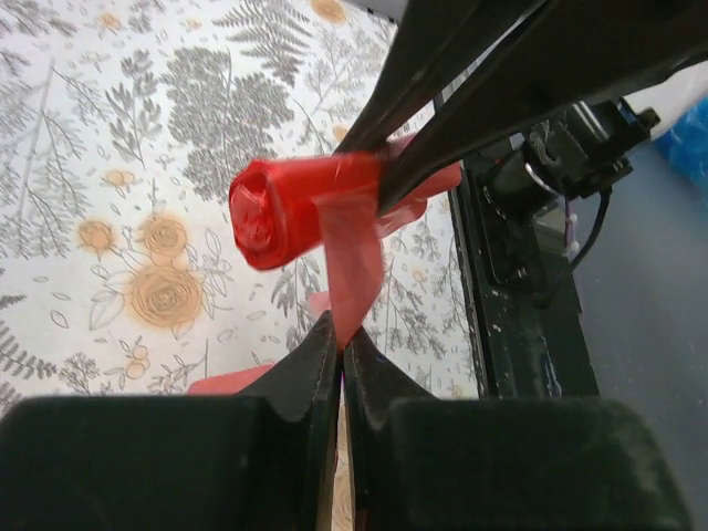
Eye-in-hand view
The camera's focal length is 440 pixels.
1. From the camera, how far is pixel (486, 38), in m?
about 0.105 meters
2. Estimate the distance that separates pixel (122, 42) and pixel (344, 328). Give it in m.
about 0.333 meters
3. how far between pixel (208, 295) and pixel (676, 115)
Give it in m.
about 0.348 meters
4. Pixel (113, 176) is how far from pixel (415, 271), in m?
about 0.234 meters
5. Estimate the distance between the camera and pixel (676, 115). Give it in m.
about 0.305 meters
6. Do you think pixel (113, 176) or pixel (122, 42) is closer to the camera?
pixel (113, 176)
7. Next: pixel (415, 271) or pixel (208, 295), which is closer to the camera?
pixel (208, 295)
8. Distance of pixel (344, 328) from the lens, in m?
about 0.121 meters
